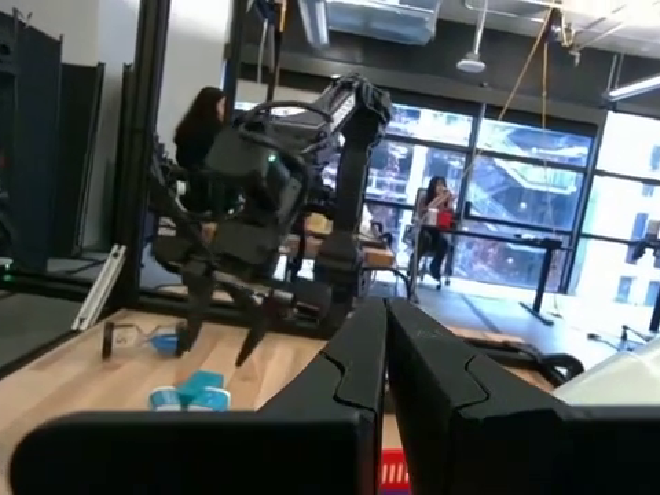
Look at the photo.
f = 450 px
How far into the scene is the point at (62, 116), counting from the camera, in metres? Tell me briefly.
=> Looks like 3.36 meters.
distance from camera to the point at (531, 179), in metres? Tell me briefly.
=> About 4.33 meters.
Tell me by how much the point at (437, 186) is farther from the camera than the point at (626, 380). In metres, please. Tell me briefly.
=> Roughly 3.91 meters farther from the camera.
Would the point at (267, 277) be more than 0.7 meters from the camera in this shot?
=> nope
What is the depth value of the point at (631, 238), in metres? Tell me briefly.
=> Roughly 4.32 meters.
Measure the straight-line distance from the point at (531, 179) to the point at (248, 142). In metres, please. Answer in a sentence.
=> It's about 4.46 meters.
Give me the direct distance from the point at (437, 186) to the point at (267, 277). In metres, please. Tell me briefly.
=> About 4.06 meters apart.
